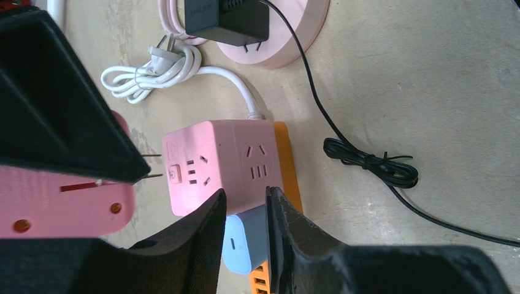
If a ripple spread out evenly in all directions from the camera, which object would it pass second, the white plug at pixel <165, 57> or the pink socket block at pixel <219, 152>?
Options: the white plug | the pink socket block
the white plug
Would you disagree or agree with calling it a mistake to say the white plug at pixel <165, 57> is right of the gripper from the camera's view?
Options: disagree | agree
agree
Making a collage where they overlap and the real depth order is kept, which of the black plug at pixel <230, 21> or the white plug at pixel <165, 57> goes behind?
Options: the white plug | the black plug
the white plug
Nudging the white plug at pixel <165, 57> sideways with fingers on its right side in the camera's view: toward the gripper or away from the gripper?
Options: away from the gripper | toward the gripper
away from the gripper
